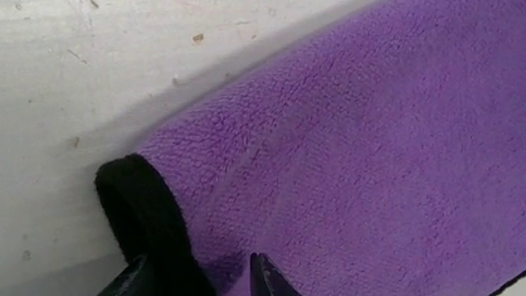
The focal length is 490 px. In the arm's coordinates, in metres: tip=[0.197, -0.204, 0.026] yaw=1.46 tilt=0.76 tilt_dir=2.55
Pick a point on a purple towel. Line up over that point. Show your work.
Purple towel: pixel (420, 150)
Spot straight below the gripper: (201, 256)
Error right in the picture ≈ 0.098 m
Error up in the picture ≈ 0.028 m
Picture right, in the arm's axes = (cos(yaw), sin(yaw)) = (cos(1.46), sin(1.46)) = (0.111, 0.994)
Picture up, in the arm's axes = (-sin(yaw), cos(yaw)) = (-0.994, 0.111)
Move = error right · picture right + error up · picture up = 0.098 · (0.111, 0.994) + 0.028 · (-0.994, 0.111) = (-0.017, 0.101) m
Goal = tip + move = (0.197, -0.204) + (-0.017, 0.101) = (0.180, -0.103) m
Length of the move = √((-0.017)² + 0.101²) = 0.102 m
Lined up before the move (within 0.02 m)? 0.102 ≥ 0.02, so no
